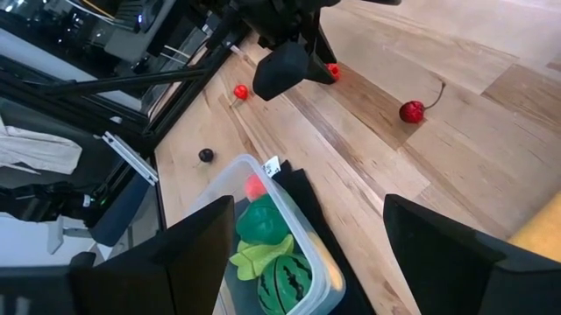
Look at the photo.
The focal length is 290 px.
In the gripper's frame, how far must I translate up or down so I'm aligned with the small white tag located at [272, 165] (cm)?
9.0 down

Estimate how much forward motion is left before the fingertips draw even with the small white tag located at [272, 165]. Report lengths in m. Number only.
0.263

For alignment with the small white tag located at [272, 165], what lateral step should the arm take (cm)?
3.1 left

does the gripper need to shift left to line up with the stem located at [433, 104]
No

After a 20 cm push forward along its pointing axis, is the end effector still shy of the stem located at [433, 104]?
No

